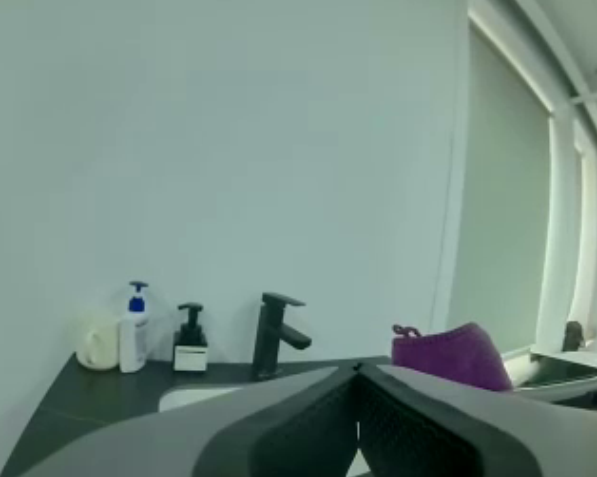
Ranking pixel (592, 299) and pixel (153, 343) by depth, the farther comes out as pixel (592, 299).
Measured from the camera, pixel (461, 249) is 1285 mm away.
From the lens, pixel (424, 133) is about 929 mm away.
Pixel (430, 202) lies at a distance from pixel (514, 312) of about 1380 mm.
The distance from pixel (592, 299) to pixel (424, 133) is 3447 mm.
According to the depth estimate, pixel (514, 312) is 1629 mm from the camera.
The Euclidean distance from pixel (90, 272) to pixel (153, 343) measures 205 mm.
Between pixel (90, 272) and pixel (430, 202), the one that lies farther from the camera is pixel (430, 202).
